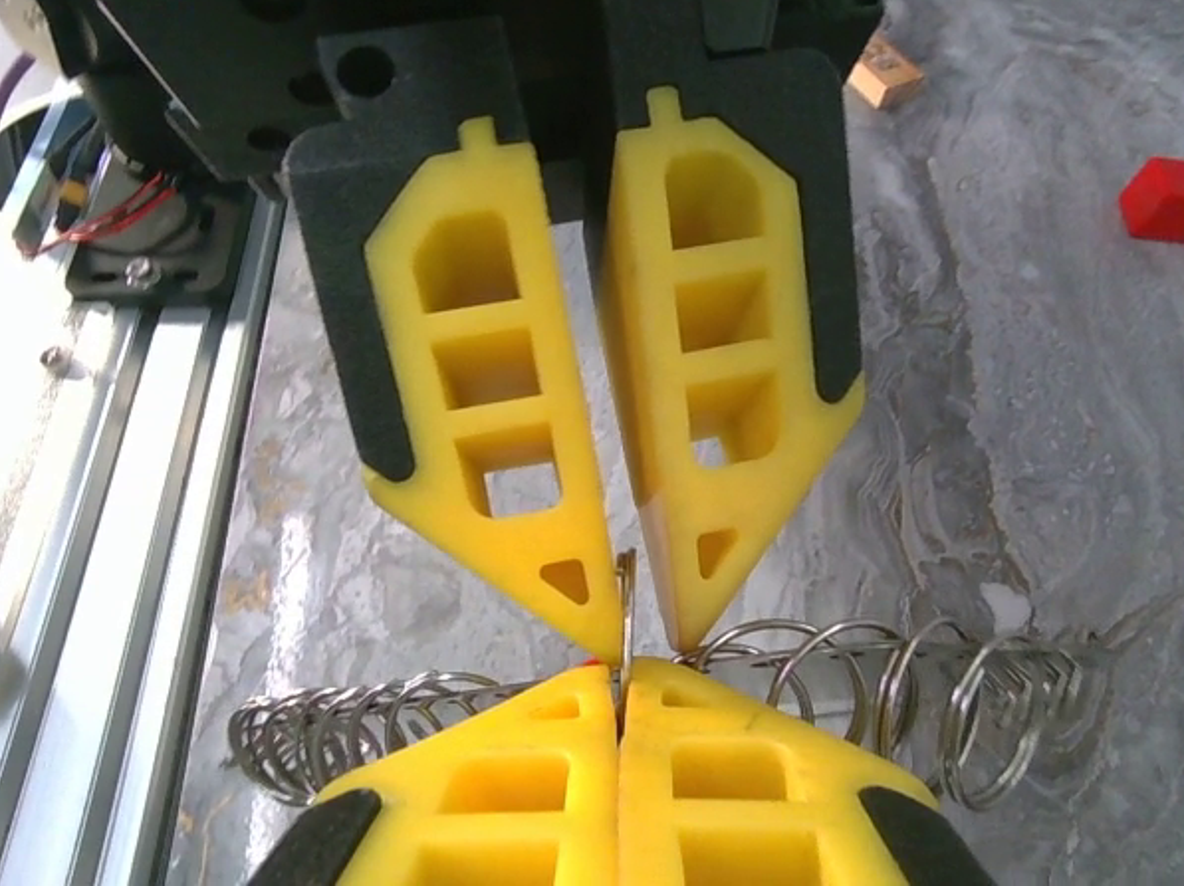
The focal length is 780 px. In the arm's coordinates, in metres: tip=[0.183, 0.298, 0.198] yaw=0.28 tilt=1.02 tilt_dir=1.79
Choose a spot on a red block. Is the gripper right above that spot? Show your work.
Red block: pixel (1177, 201)
Spot straight below the gripper: (569, 835)
Offset right in the picture ≈ 0.292 m
Offset up in the picture ≈ 0.265 m
Picture right, in the arm's axes = (cos(yaw), sin(yaw)) = (cos(0.28), sin(0.28)) = (0.961, 0.276)
Picture up, in the arm's axes = (-sin(yaw), cos(yaw)) = (-0.276, 0.961)
Move = offset right × picture right + offset up × picture up = 0.292 × (0.961, 0.276) + 0.265 × (-0.276, 0.961) = (0.207, 0.335) m
New position = tip + move = (0.183, 0.298) + (0.207, 0.335) = (0.390, 0.633) m
Length of the move = √(0.207² + 0.335²) = 0.394 m
Lined up (within 0.02 m)? 0.394 ≥ 0.02, so no
